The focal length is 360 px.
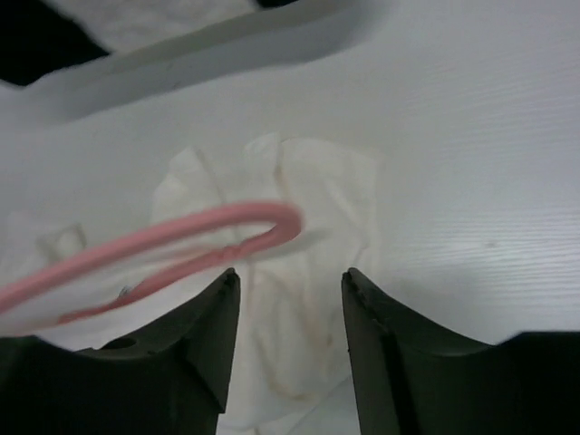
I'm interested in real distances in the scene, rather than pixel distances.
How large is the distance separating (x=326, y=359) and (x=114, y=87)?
391 millimetres

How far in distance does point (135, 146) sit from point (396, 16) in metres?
0.29

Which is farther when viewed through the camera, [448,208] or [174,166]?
[174,166]

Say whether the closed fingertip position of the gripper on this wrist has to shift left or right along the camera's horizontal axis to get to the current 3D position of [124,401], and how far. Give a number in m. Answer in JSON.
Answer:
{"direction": "left", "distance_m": 0.023}

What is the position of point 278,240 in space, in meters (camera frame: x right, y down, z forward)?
(-0.010, 0.015, 0.302)

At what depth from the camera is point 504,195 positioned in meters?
0.24

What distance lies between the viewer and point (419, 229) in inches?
10.37

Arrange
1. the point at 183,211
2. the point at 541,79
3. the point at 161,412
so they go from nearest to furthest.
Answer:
the point at 161,412, the point at 541,79, the point at 183,211

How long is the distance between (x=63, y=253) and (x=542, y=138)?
1.567 ft

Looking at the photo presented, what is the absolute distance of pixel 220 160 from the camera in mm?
344

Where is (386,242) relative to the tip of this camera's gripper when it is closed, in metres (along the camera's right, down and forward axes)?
(0.074, -0.009, 0.123)

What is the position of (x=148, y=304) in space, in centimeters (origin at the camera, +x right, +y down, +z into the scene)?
(-13.8, 7.8, 34.8)

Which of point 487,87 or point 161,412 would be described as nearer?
point 161,412

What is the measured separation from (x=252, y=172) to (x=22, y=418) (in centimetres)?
29.2

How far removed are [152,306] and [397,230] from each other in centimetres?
23.7

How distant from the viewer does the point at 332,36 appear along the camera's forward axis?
1.043 ft

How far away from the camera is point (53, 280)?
40.1 cm

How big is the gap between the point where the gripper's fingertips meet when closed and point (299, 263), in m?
0.15

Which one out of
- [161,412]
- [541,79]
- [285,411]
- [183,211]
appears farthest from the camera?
[183,211]

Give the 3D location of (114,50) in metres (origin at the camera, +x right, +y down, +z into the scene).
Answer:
(-0.152, -0.150, 0.310)

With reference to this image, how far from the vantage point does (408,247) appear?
0.869 ft

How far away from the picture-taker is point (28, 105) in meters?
0.50

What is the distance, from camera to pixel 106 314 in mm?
364

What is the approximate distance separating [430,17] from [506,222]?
0.568 feet

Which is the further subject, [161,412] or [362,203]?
[362,203]

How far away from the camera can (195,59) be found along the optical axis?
38.3 centimetres

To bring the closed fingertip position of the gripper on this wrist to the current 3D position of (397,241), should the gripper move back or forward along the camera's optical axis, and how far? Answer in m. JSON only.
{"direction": "forward", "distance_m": 0.120}
